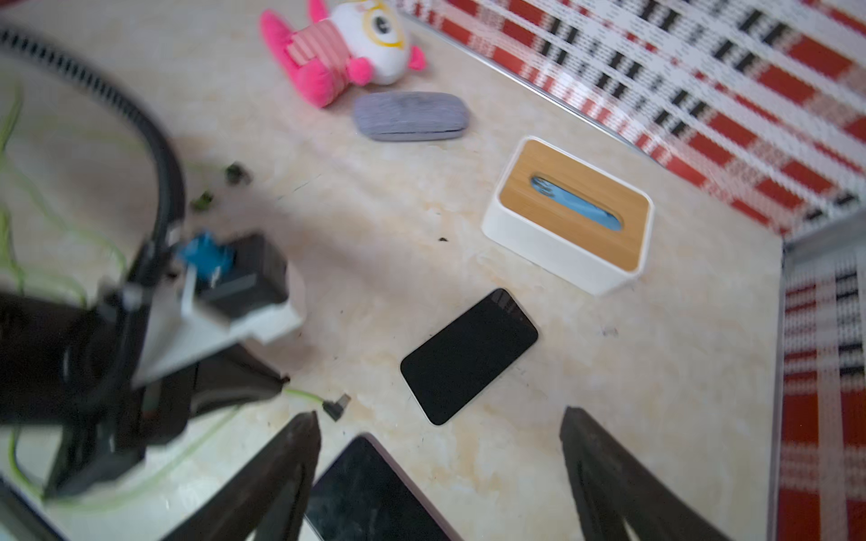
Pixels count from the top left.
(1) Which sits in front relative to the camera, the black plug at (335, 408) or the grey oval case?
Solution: the black plug
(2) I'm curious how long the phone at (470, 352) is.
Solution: approximately 6 inches
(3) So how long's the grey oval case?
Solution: approximately 6 inches
